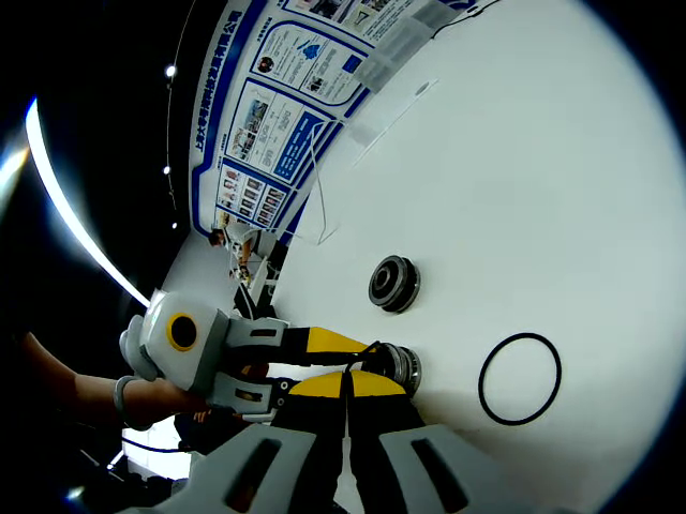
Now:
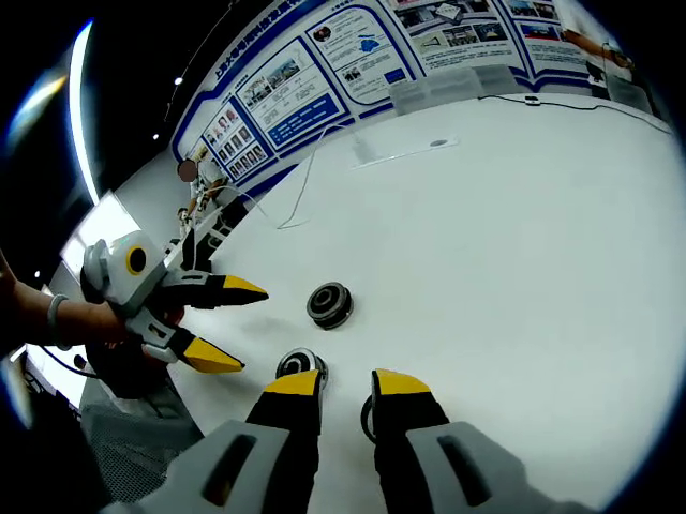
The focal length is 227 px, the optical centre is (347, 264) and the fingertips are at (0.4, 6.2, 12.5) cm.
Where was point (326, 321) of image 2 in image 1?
[395, 303]
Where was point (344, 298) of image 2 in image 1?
[405, 268]
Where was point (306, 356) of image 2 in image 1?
[386, 351]
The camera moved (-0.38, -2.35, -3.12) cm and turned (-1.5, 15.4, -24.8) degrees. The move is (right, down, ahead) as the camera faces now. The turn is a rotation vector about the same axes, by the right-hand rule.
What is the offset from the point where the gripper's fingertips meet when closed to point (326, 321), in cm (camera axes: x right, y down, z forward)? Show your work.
Match in image 1: (395, 303)
Lens distortion: small
Corrected for the turn = (395, 303) rotated by (1.5, -15.4, 24.8) degrees = (316, 300)
Disparity in y = 300 - 321 = -21 px
Pixels from centre = 300 - 264 = 36 px
Depth = (focal length * move down - pixels from centre * move ahead) / disparity = (227 * (-2.35) - 36 * (-3.12)) / (-21) = (-533.45 - (-112.32)) / (-21) = -421.13 / (-21) = 20.1 cm
Right of the camera ~ -1.9 cm
Down from the camera ~ 5.2 cm
From the fingertips = (right, down, depth) - fingertips = (-1.9, 5.2, 20.1) - (0.4, 6.2, 12.5) = (-2.3, -1.0, 7.6) cm
Between the fingers? no
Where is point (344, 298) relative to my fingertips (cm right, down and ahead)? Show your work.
Match in image 1: (405, 268)
Lens distortion: small
Corrected for the turn = (405, 268) rotated by (1.5, -15.4, 24.8) degrees = (339, 273)
Disparity in y = 273 - 298 = -25 px
Pixels from centre = 273 - 264 = 9 px
Depth = (focal length * move down - pixels from centre * move ahead) / disparity = (227 * (-2.35) - 9 * (-3.12)) / (-25) = (-533.45 - (-28.08)) / (-25) = -505.37 / (-25) = 20.2 cm
Right of the camera = (x - centre x) * depth / focal length = (344 - 347) * 20.2 / 227 = -0.3 cm
Down from the camera = (y - centre y) * depth / focal length = (298 - 264) * 20.2 / 227 = 3.0 cm
From the fingertips = (right, down, depth) - fingertips = (-0.3, 3.0, 20.2) - (0.4, 6.2, 12.5) = (-0.7, -3.2, 7.7) cm
Between the fingers? no
